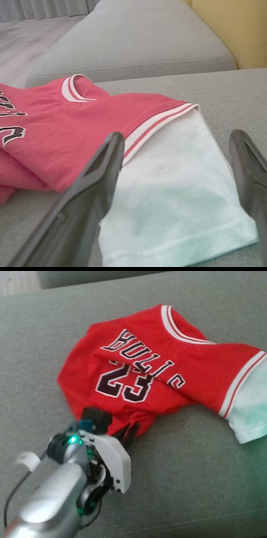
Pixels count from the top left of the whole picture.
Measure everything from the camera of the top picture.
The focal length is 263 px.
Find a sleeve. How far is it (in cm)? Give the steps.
Pixel: (173, 204)
Endpoints: (136, 129), (186, 266)
Apparent size = √((186 − 136)² + (266 − 129)²) = 146 px
Physical size ≈ 11.4 cm
Distance from the camera = focal length × physical size / apparent size = 263 × 11.4 / 146 = 20.5 cm
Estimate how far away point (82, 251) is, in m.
0.071
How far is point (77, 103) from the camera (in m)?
0.291
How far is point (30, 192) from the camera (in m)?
0.231
